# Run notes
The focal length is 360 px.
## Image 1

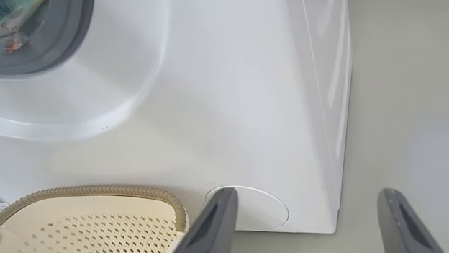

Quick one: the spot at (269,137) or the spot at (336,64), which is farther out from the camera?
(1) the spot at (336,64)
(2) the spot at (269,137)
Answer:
1
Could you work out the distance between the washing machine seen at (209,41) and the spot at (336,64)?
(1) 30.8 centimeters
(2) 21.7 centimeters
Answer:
2
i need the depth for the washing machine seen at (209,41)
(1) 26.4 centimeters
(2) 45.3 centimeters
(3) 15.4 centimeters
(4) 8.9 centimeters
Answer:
1
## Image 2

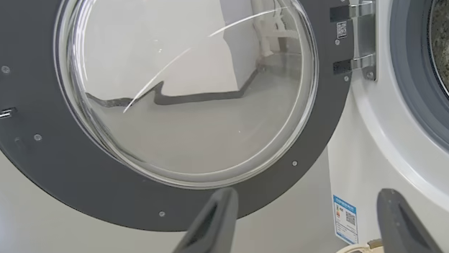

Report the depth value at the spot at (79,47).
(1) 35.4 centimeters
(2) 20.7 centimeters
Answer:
1
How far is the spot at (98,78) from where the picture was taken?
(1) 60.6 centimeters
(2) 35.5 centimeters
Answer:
2
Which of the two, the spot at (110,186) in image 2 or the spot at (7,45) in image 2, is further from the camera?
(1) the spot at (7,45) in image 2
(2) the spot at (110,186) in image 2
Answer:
2
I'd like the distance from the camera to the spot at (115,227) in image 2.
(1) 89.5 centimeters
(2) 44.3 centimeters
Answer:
1
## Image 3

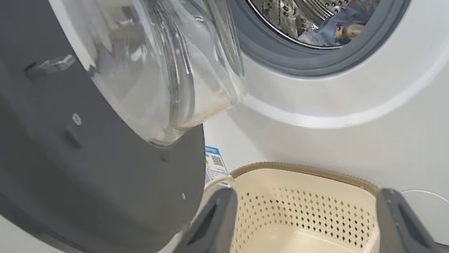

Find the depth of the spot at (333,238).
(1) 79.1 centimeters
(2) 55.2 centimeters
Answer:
2
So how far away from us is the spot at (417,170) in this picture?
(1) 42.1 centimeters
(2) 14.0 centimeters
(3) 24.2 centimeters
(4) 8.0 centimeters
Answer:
1
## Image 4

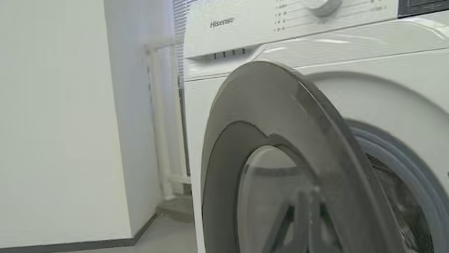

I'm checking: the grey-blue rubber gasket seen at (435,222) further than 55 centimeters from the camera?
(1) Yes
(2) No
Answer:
2
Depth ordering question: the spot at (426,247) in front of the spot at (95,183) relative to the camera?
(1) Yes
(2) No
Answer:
1
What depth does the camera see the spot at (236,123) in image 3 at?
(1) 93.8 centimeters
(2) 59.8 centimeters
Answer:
2
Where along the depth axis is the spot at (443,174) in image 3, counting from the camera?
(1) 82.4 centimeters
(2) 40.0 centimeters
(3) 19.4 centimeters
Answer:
2
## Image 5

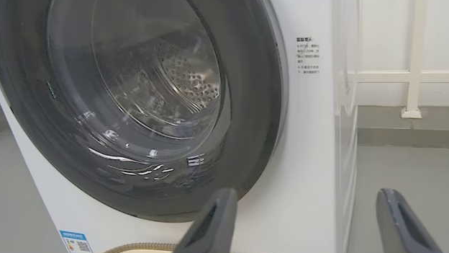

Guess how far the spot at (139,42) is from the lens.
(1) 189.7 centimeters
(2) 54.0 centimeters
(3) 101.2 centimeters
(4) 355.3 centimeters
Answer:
2
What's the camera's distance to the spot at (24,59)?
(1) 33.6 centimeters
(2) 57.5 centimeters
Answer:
2
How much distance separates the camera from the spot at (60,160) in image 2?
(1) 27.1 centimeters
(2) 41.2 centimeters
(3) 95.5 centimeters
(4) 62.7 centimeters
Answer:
2
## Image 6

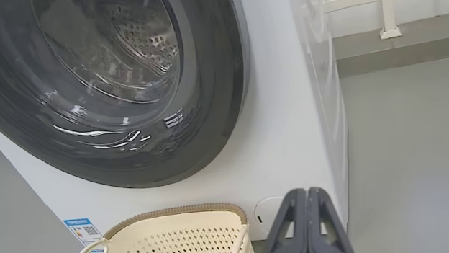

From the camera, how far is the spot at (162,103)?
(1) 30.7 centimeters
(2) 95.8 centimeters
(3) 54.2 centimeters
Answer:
3
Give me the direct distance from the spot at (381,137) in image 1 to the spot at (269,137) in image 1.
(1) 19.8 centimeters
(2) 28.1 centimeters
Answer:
2
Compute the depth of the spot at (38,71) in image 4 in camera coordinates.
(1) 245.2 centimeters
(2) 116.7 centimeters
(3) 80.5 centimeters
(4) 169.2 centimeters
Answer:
4
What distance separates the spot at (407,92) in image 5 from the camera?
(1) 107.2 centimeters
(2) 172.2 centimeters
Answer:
1
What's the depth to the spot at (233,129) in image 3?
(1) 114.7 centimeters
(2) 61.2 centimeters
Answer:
2
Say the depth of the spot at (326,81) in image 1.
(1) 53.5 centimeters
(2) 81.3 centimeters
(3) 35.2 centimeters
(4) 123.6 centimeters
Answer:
3
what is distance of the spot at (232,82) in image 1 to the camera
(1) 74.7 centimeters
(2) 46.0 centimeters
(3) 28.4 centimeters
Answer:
3
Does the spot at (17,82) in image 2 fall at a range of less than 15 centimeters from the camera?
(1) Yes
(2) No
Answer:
2
